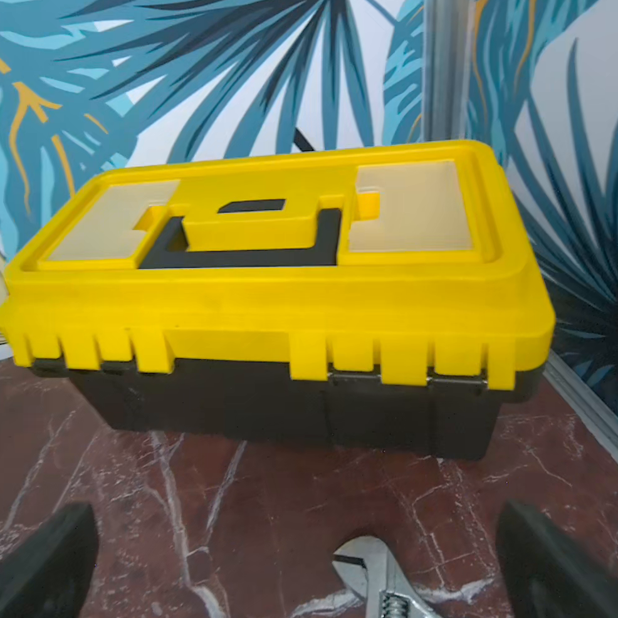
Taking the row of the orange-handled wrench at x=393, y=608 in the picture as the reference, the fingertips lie above it.
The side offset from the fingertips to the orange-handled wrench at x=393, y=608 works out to 60 millimeters to the right.
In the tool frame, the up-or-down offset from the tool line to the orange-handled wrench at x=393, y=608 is 197 millimeters down.
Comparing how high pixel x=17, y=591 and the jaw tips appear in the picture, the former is lower.
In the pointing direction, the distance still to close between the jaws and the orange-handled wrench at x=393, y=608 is 88 millimeters.
